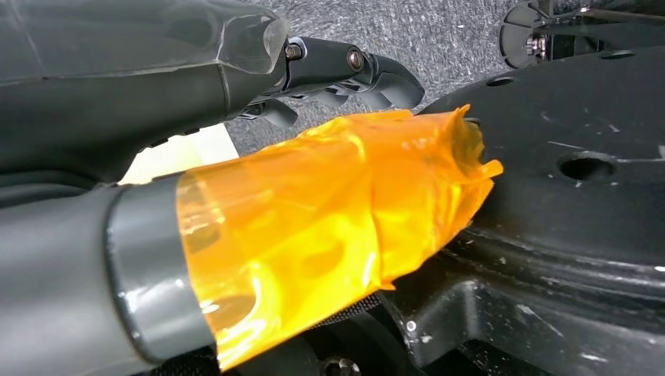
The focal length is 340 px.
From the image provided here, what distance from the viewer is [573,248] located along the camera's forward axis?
0.056m

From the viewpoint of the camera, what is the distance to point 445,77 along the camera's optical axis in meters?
0.769

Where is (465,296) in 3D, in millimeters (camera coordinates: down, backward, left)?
(20, -65, -25)

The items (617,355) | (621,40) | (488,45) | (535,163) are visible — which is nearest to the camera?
(617,355)

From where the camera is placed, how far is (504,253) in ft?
0.209

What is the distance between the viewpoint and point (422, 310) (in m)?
0.065

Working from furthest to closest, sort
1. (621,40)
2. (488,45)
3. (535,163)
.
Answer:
(488,45) > (621,40) > (535,163)

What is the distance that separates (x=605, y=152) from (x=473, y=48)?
73.5cm

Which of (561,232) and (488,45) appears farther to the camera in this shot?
(488,45)

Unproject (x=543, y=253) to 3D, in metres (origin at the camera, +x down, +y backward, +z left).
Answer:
(0.011, -0.059, -0.037)

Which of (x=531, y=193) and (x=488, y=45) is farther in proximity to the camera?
(x=488, y=45)

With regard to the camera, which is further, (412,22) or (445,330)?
(412,22)

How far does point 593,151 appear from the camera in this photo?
0.229 ft

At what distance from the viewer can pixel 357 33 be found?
83.1 centimetres

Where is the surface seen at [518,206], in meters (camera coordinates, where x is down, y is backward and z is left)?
(0.003, -0.066, -0.036)

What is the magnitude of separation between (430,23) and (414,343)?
2.587ft

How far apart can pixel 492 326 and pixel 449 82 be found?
79.3 cm

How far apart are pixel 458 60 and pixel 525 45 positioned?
14.1 cm

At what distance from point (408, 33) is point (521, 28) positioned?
0.782ft

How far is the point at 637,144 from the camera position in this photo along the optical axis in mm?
67

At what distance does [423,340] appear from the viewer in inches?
2.58

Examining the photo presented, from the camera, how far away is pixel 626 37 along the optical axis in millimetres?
362

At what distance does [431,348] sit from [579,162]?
0.049 m
